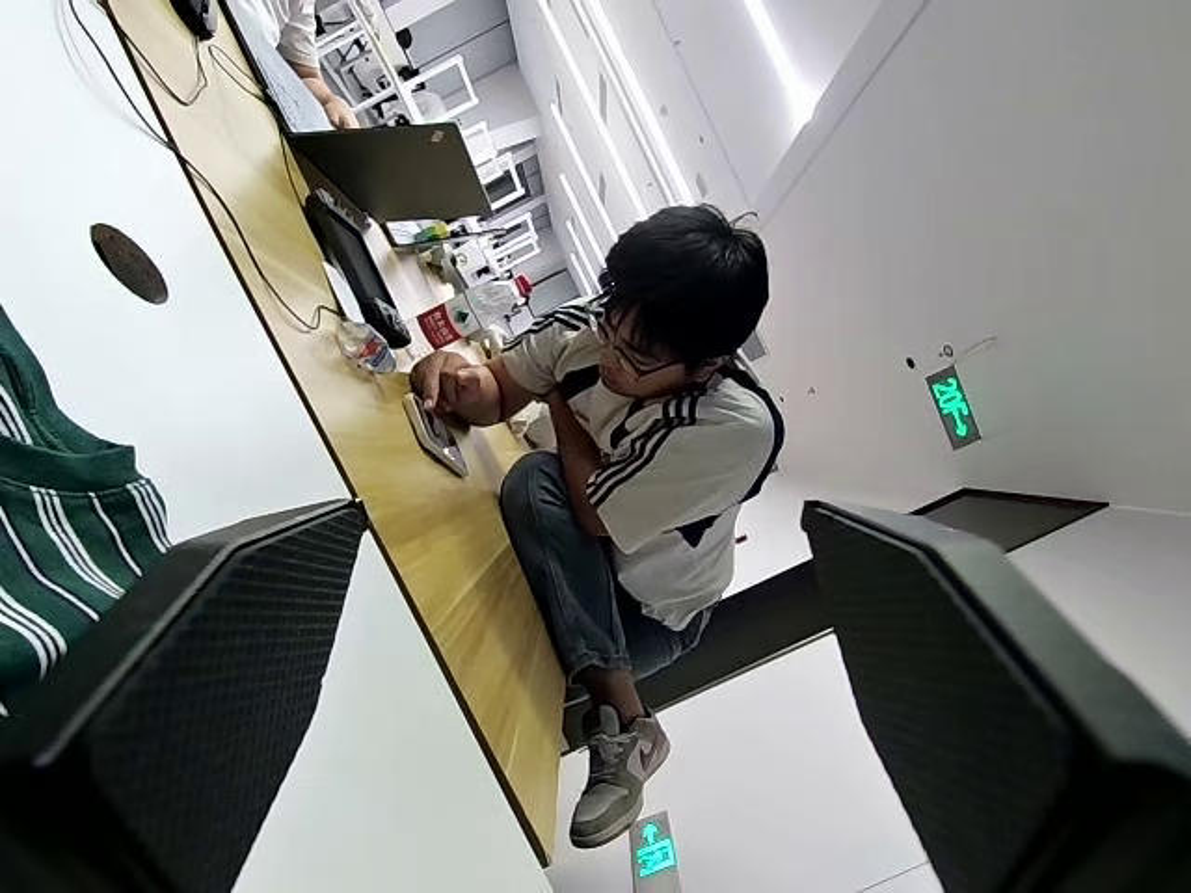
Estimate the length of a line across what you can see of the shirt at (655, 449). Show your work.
Physical span ≈ 30.1 cm
Edges: (586, 486), (764, 393)
Span in pixels = √((764 - 586)² + (486 - 393)²) = 201 px
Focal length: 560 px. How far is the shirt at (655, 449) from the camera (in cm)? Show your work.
Depth = focal length × physical span / span in pixels = 560 × 30.1 / 201 = 83.9 cm
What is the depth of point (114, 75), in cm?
40.4
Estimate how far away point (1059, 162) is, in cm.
169.2
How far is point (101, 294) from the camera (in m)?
0.292
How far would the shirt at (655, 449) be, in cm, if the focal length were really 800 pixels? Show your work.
Depth = focal length × physical span / span in pixels = 800 × 30.1 / 201 = 119.8 cm
